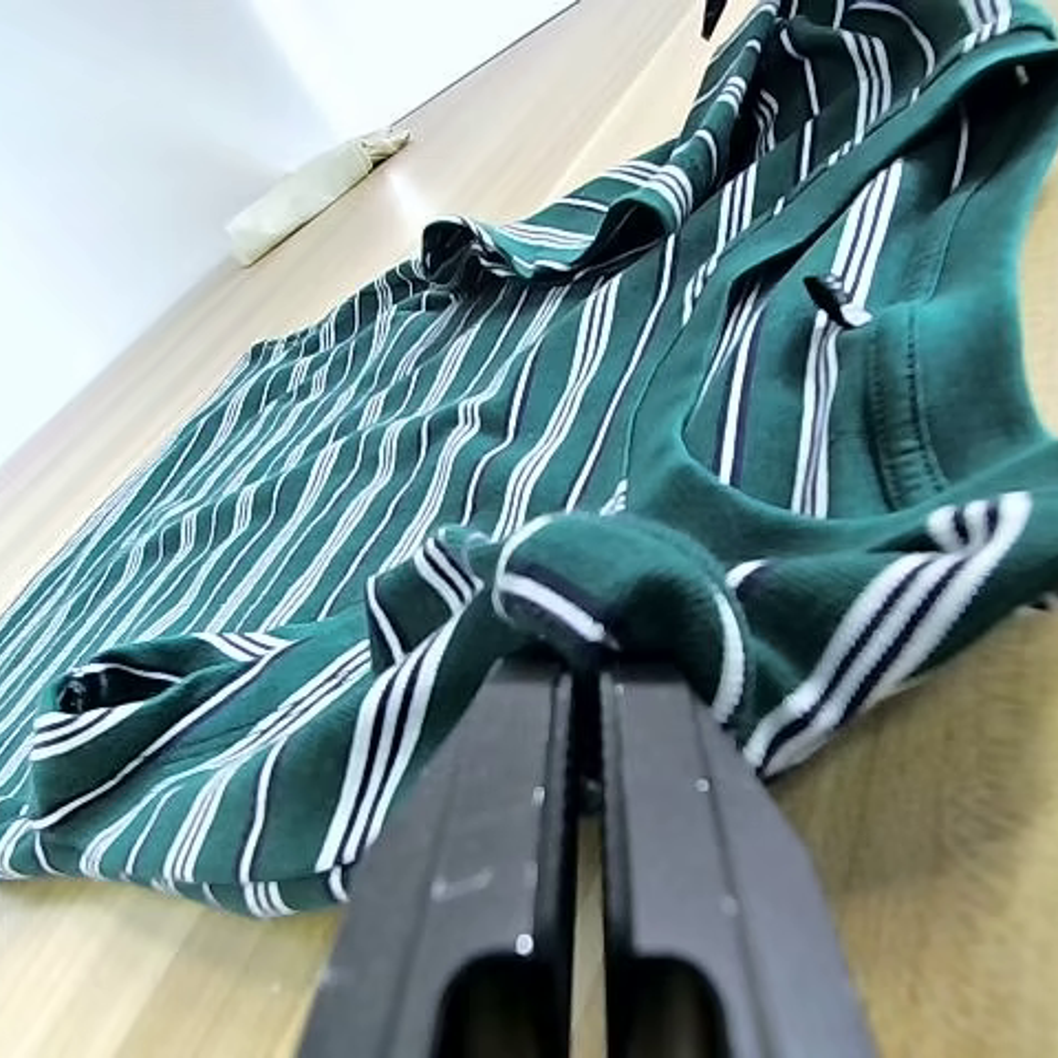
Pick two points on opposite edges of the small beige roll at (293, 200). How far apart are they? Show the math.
Physical span: about 19.9 cm
Edges: (231, 249), (381, 133)
Span in the image = sqrt((381 - 231)^2 + (249 - 133)^2) = 190 px
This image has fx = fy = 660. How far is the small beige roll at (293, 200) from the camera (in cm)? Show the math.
Depth = focal length * physical span / span in the image = 660 * 19.9 / 190 = 69.1 cm
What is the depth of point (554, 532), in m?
0.088
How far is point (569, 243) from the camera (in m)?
0.276
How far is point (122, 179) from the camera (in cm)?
71.5
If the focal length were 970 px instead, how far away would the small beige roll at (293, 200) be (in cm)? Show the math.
Depth = focal length * physical span / span in the image = 970 * 19.9 / 190 = 101.6 cm
